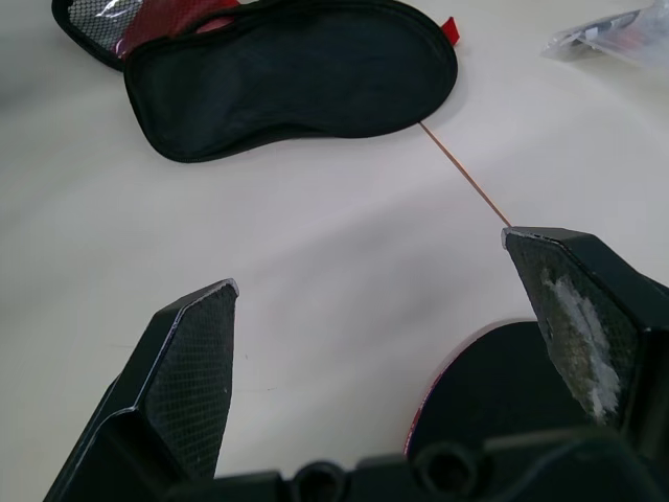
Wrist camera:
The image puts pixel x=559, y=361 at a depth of 0.08m.
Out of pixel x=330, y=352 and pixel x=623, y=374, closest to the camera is pixel x=623, y=374.
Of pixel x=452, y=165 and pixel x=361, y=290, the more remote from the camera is pixel x=452, y=165.
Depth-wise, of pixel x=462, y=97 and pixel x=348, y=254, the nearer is pixel x=348, y=254.
